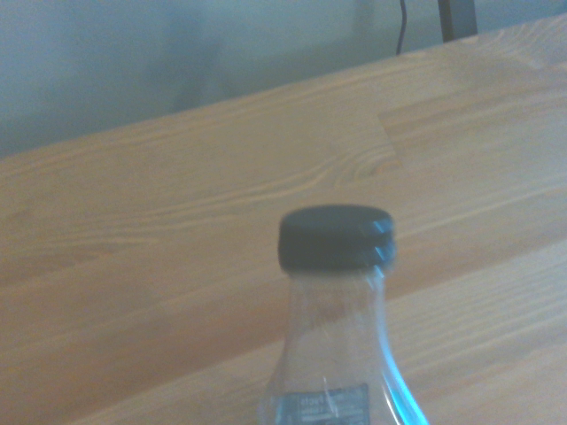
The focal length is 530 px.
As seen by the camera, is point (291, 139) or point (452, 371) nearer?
point (452, 371)

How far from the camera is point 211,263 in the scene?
33.0 cm

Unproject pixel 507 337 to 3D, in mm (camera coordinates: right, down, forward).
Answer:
(125, 66, 300)

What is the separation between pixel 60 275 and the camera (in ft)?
1.06

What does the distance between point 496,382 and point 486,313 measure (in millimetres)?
40

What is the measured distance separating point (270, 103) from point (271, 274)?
13.4 cm

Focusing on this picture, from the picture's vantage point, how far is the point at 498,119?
38.8 cm

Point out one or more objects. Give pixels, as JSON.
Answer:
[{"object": "cap", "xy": [337, 235]}]

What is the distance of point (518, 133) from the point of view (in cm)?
38.2

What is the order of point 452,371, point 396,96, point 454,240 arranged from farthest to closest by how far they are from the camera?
point 396,96
point 454,240
point 452,371

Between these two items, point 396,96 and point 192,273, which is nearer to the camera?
point 192,273

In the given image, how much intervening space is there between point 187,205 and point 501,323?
0.664ft

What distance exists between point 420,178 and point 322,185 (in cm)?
6.7

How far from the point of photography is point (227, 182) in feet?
1.17

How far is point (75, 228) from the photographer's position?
0.34 meters

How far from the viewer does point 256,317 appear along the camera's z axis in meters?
0.32

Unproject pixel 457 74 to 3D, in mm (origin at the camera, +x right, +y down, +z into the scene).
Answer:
(133, -109, 407)

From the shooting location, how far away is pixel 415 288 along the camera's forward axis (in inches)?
12.61
